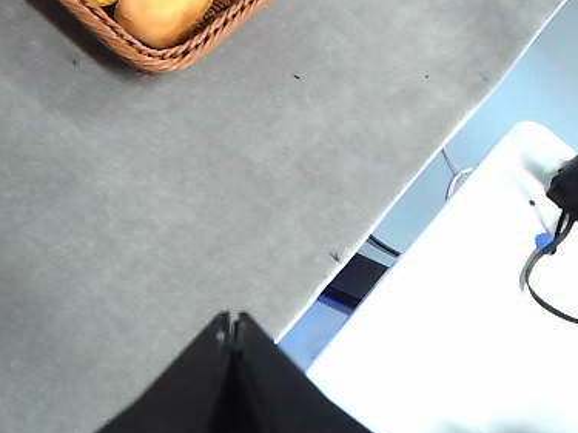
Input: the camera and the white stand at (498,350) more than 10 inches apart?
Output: yes
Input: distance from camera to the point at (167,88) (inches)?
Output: I'd say 21.3 inches.
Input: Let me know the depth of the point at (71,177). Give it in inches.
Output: 19.1 inches or so.
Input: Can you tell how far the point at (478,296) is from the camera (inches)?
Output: That's 22.0 inches.
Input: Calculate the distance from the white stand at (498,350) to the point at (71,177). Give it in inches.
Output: Somewhere around 13.4 inches.
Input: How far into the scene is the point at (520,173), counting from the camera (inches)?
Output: Depth: 24.6 inches.
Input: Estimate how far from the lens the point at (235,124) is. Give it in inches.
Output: Roughly 21.6 inches from the viewpoint.
